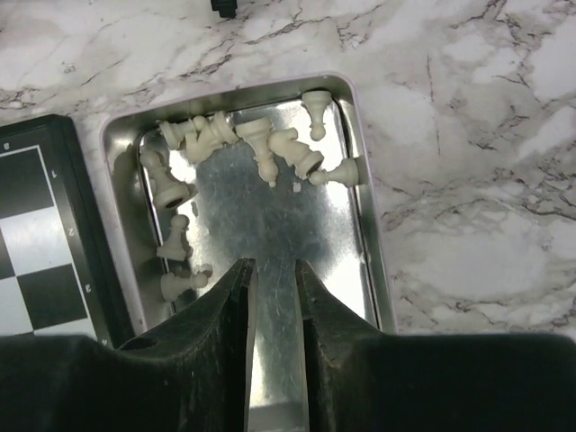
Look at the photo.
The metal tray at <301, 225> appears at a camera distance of 0.22 meters.
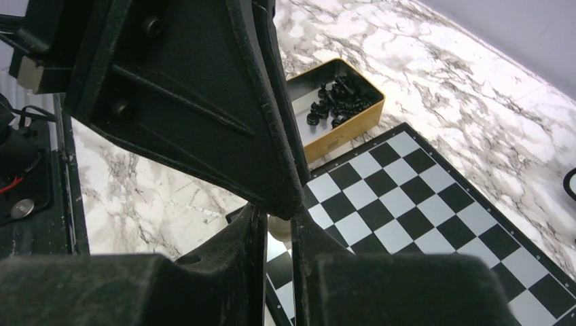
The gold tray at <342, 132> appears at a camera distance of 0.40 meters.
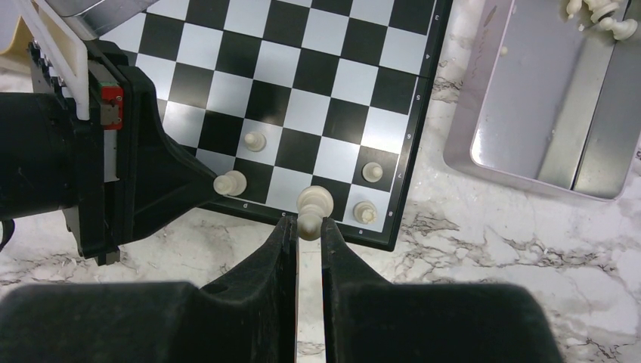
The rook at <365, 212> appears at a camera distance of 0.26 meters.
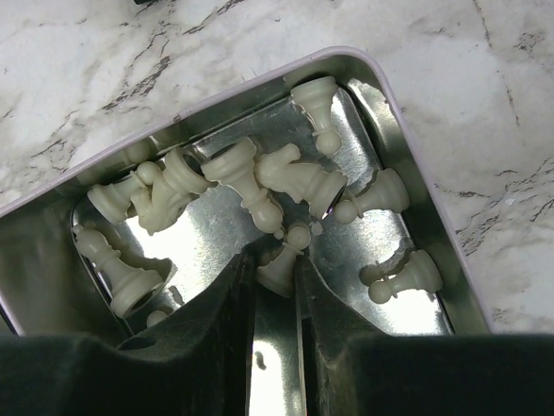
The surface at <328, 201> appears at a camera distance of 0.13 meters.
